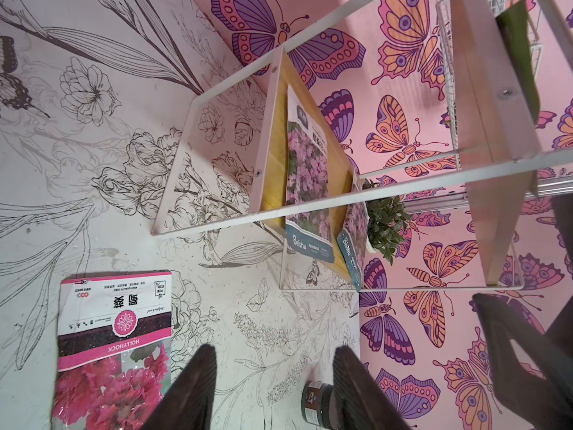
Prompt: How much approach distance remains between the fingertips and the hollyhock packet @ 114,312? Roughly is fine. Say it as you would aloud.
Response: One hundred twenty-nine millimetres.

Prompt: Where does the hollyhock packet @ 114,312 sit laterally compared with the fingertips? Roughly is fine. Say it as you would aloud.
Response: Left one hundred sixty-two millimetres.

